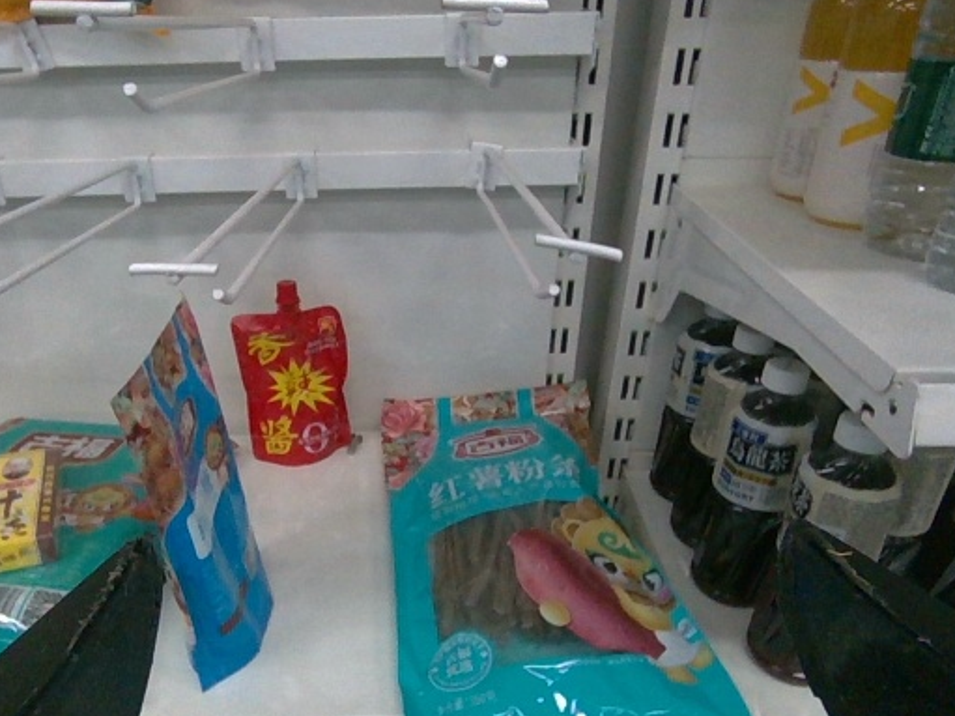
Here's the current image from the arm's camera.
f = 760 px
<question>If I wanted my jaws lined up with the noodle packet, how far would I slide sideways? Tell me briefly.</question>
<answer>0.103 meters right, approximately.</answer>
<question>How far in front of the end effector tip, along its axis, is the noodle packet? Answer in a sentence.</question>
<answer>I'd say 0.304 meters.</answer>
